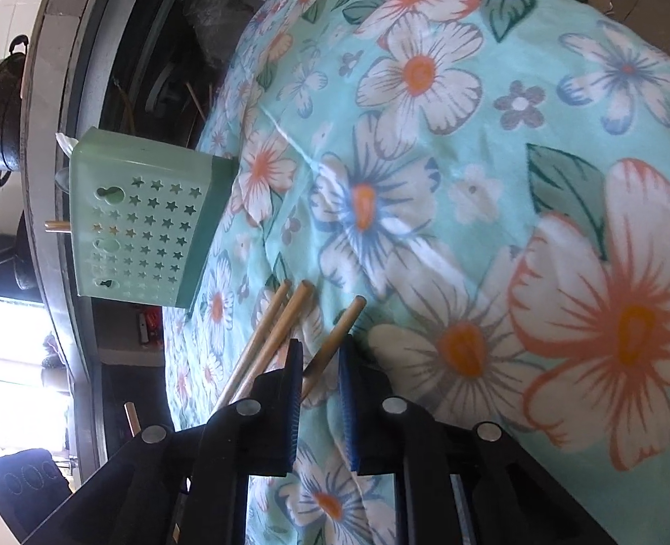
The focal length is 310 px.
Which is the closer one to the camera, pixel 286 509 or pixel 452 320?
pixel 452 320

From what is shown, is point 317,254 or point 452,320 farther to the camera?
point 317,254

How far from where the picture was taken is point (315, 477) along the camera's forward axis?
0.371 ft

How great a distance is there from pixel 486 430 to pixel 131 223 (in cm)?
27.8

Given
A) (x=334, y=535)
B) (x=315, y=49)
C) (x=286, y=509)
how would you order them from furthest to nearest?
(x=315, y=49)
(x=286, y=509)
(x=334, y=535)

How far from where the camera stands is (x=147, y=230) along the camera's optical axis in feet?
0.771

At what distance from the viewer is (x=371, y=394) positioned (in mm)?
88

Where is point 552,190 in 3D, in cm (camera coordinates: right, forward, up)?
(5.9, 6.6, 2.2)

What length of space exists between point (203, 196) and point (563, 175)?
23.8cm

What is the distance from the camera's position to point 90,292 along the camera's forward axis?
0.261m

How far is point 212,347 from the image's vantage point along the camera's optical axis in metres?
0.219

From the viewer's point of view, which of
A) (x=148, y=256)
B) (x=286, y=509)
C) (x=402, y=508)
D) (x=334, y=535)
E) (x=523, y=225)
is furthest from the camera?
(x=148, y=256)

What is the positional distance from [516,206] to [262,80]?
20.3 cm

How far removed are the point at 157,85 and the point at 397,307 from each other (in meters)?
0.799

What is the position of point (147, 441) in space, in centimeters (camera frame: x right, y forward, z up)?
(-4.8, 6.2, -4.5)

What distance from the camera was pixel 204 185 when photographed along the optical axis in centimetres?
22.4

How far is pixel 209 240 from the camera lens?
26.6cm

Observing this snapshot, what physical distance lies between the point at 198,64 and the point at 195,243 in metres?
0.667

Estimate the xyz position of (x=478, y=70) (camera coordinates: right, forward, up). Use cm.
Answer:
(5.1, 8.2, 6.9)

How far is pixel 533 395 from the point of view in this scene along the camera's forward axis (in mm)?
65

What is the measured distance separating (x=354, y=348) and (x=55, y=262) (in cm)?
60.1

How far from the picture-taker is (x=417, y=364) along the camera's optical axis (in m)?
0.093

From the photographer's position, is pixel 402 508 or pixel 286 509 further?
pixel 286 509
